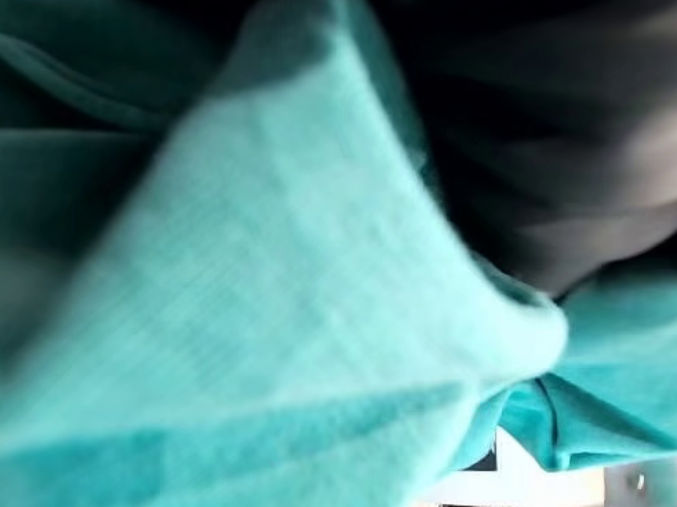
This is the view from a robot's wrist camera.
How far away from the viewer does the point at (36, 431) sit? (Unit: cm) Number only.
=> 7.2
How far away from the viewer does the point at (31, 259) sit? (Unit: cm) Number only.
=> 8.4
How far away from the viewer does the point at (603, 116) sit? (Unit: cm) Number only.
=> 6.8
How far away from the viewer does the point at (317, 222) sit? (Unit: cm) Number only.
=> 7.8
